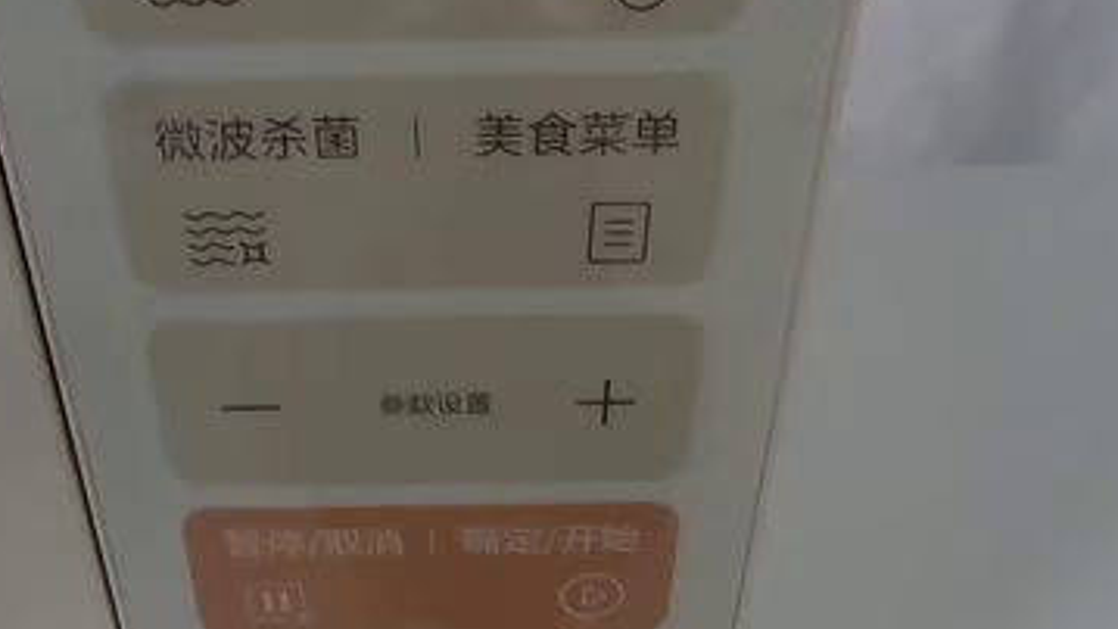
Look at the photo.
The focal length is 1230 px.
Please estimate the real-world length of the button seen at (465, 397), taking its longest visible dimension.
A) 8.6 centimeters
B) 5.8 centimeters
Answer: B)
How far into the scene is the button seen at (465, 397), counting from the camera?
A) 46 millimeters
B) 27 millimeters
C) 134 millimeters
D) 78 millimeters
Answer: C)
